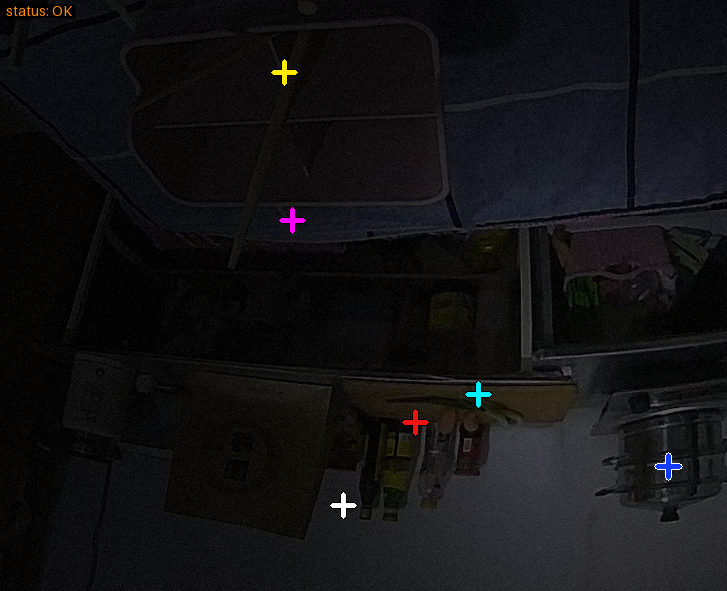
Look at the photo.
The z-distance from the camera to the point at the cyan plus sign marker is 1.16m.
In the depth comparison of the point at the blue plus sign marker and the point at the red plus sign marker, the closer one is the point at the blue plus sign marker.
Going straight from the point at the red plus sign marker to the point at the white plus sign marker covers 0.28m.
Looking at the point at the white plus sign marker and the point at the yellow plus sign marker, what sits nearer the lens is the point at the yellow plus sign marker.
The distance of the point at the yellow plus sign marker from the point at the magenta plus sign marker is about 0.34m.
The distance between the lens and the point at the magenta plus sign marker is 0.61m.
